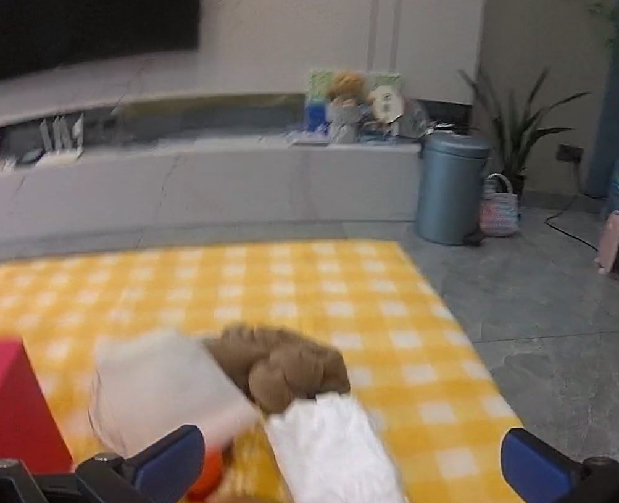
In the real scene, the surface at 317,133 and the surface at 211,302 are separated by 1.5 m, point to point.
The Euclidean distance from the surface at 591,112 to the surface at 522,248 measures 1.0 m.
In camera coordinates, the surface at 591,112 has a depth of 2.0 m.
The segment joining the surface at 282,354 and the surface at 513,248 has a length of 1.6 m.
